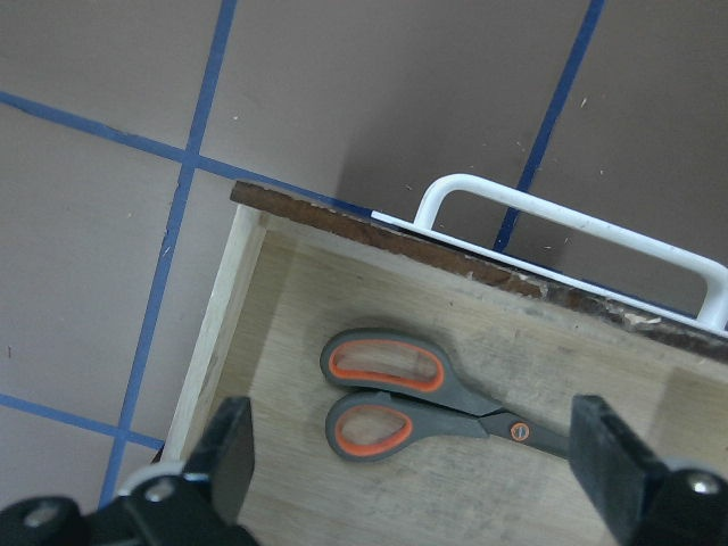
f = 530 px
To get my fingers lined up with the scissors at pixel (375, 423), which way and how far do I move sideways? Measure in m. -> 0.013 to the left
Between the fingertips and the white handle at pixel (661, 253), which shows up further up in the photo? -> The white handle at pixel (661, 253).
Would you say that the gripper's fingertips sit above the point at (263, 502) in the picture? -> Yes.
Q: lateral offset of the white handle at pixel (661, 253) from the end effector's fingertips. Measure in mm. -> 128 to the right
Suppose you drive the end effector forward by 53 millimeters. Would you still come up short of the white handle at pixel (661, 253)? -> Yes.
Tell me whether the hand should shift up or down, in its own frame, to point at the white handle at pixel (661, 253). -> up
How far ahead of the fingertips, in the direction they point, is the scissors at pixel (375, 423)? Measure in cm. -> 13.5
